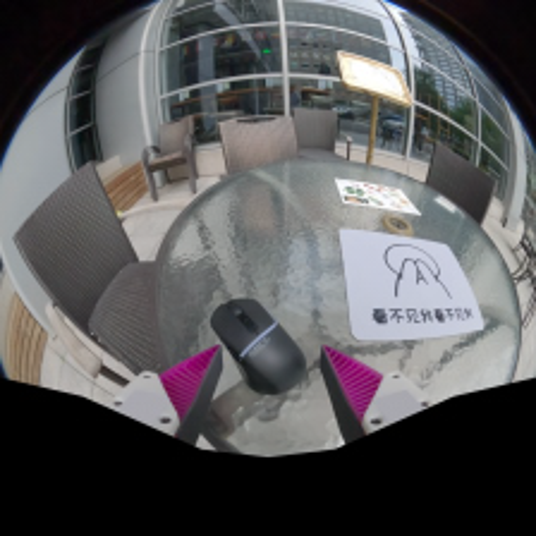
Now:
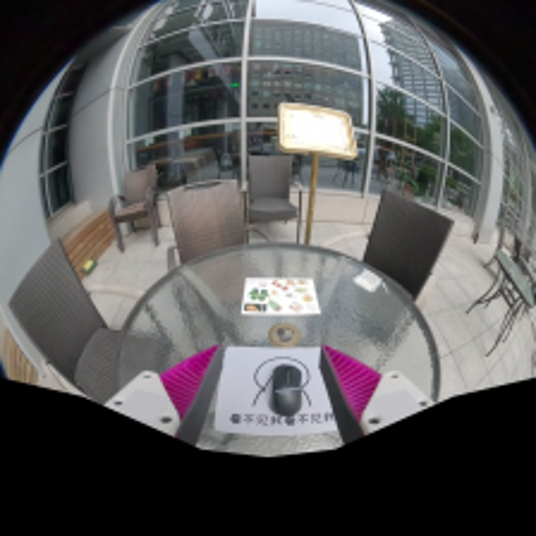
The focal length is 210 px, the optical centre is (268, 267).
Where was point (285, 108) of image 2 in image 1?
[342, 55]
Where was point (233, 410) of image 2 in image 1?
[373, 304]
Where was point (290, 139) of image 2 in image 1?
[351, 79]
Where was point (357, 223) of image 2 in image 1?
hidden
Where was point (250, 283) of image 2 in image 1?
[340, 183]
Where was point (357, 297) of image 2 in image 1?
[443, 213]
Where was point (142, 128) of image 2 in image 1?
[175, 85]
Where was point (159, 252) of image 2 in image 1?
hidden
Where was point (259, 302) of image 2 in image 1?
[359, 196]
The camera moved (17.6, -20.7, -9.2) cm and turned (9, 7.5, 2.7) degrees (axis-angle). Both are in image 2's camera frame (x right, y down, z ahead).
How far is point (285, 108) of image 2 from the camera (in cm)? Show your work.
In image 1: (342, 55)
Lens distortion: too large to triangulate
Depth ~ 91.8 cm
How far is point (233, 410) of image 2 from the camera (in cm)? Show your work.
In image 1: (373, 304)
Lens distortion: too large to triangulate
Depth ~ 34.3 cm
